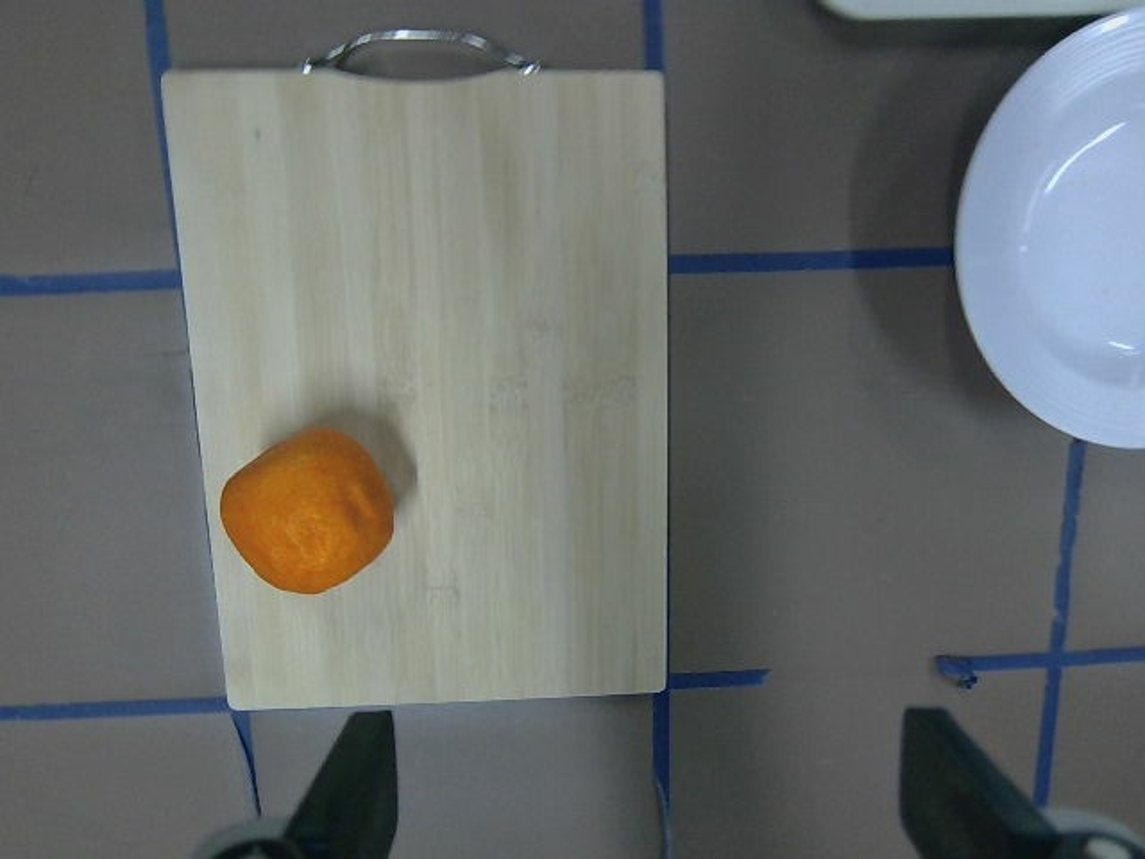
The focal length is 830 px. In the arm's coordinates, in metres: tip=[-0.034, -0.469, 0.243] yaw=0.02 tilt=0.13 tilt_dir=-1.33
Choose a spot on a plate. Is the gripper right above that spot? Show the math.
Plate: at (1051, 206)
Going straight down, the gripper lands at: (591, 434)
Gap right in the image ~ 0.217 m
Gap up in the image ~ 0.099 m
Image right, in the arm's axes = (cos(yaw), sin(yaw)) = (cos(0.02), sin(0.02)) = (1.000, 0.020)
Image up, in the arm's axes = (-sin(yaw), cos(yaw)) = (-0.020, 1.000)
Move = gap right * image right + gap up * image up = 0.217 * (1.000, 0.020) + 0.099 * (-0.020, 1.000) = (0.215, 0.103) m
Goal = tip + move = (-0.034, -0.469) + (0.215, 0.103) = (0.181, -0.366) m
Length of the move = sqrt(0.215**2 + 0.103**2) = 0.238 m
Lined up (within 0.02 m)? 0.238 >= 0.02, so no
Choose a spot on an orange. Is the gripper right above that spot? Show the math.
Orange: at (308, 509)
Going straight down, the gripper lands at: (591, 434)
Gap right in the image ~ -0.117 m
Gap up in the image ~ -0.013 m
Image right, in the arm's axes = (cos(yaw), sin(yaw)) = (cos(0.02), sin(0.02)) = (1.000, 0.020)
Image up, in the arm's axes = (-sin(yaw), cos(yaw)) = (-0.020, 1.000)
Move = gap right * image right + gap up * image up = -0.117 * (1.000, 0.020) + (-0.013) * (-0.020, 1.000) = (-0.117, -0.015) m
Goal = tip + move = (-0.034, -0.469) + (-0.117, -0.015) = (-0.151, -0.484) m
Length of the move = sqrt((-0.117)**2 + (-0.015)**2) = 0.118 m
Lined up (within 0.02 m)? 0.118 >= 0.02, so no
